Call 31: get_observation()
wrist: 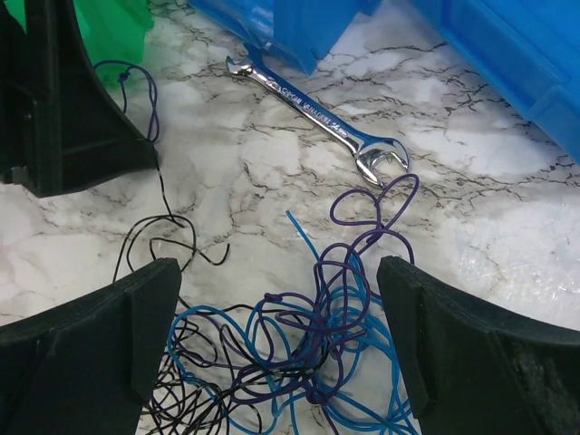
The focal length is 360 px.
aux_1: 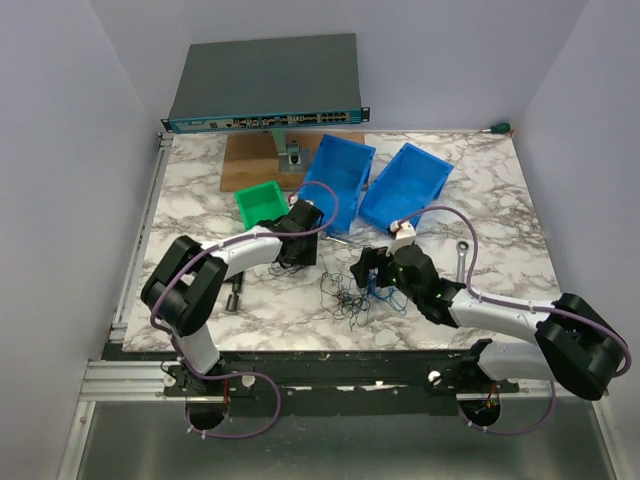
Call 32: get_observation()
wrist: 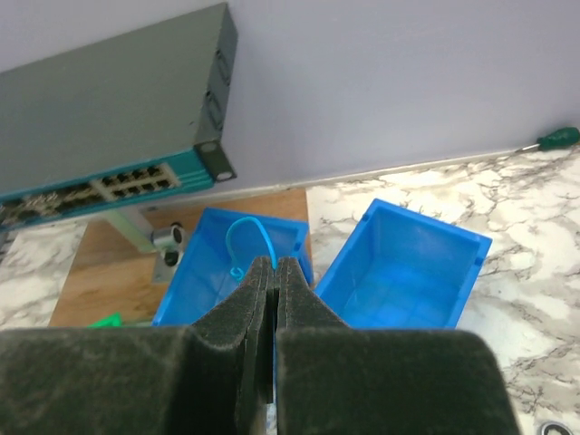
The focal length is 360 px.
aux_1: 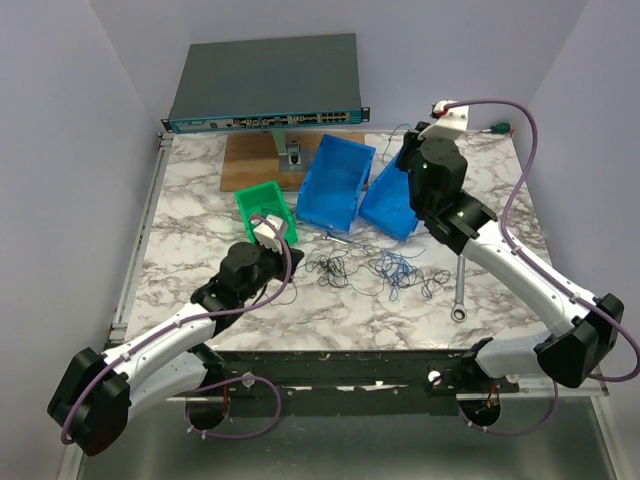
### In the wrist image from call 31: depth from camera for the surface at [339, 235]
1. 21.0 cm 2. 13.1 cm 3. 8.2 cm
1. 21.0 cm

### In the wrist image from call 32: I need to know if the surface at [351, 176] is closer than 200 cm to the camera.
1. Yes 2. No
1. Yes

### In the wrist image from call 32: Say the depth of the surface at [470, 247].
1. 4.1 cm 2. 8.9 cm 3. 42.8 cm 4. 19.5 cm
3. 42.8 cm

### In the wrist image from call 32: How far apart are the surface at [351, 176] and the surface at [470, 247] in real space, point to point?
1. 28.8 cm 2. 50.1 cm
1. 28.8 cm

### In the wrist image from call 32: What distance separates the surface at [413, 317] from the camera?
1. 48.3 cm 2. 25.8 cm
1. 48.3 cm

